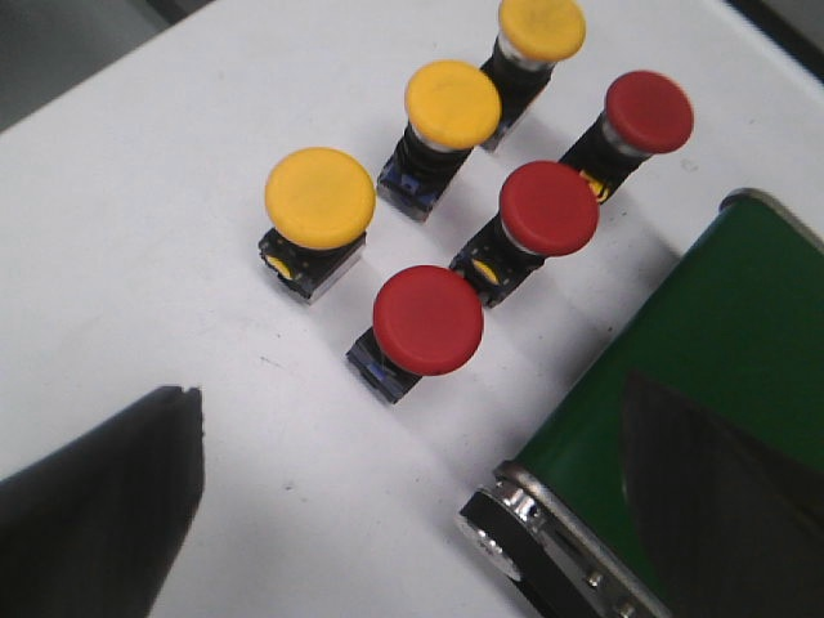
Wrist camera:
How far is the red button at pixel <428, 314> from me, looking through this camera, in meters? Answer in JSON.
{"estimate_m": 0.212}
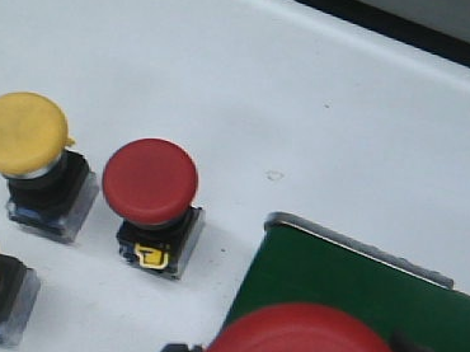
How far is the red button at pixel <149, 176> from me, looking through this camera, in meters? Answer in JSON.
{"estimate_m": 0.251}
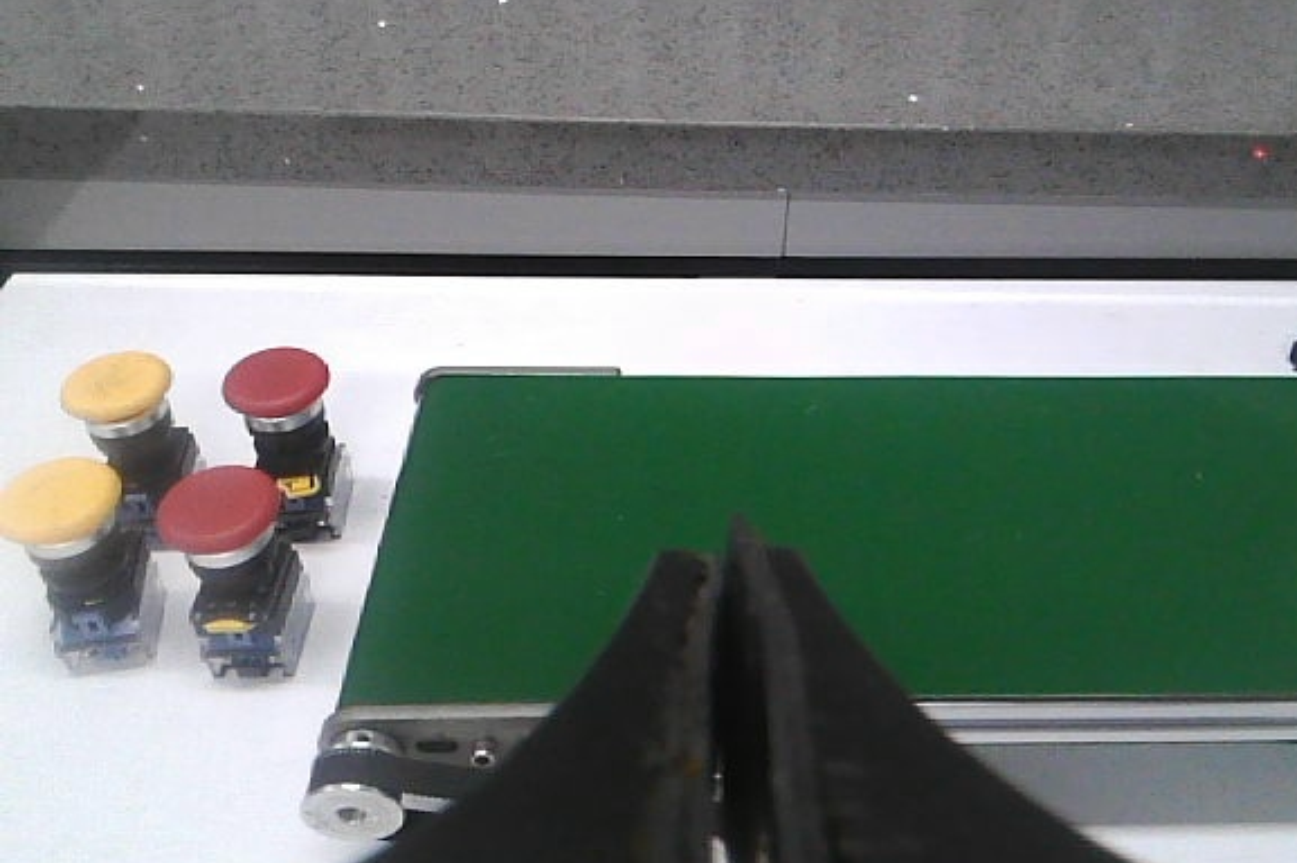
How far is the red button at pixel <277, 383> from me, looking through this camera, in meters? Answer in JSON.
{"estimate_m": 0.417}
